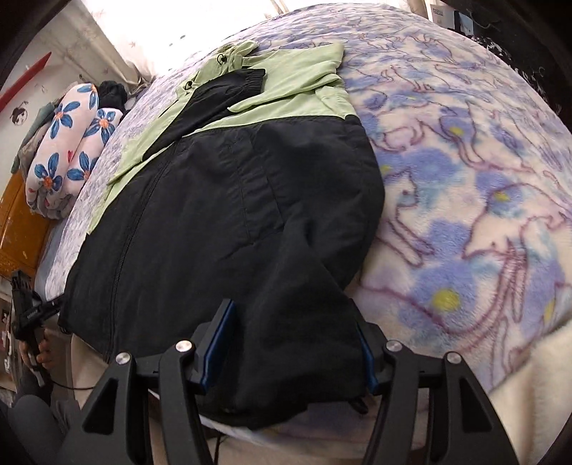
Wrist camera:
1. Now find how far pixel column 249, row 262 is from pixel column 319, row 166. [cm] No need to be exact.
8 cm
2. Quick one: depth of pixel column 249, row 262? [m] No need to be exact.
0.14 m
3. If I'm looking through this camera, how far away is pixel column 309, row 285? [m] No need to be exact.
0.10 m
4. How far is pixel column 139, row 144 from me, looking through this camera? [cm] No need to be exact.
40 cm
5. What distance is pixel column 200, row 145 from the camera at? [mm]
246 mm
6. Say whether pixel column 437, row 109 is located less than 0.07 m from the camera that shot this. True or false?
false
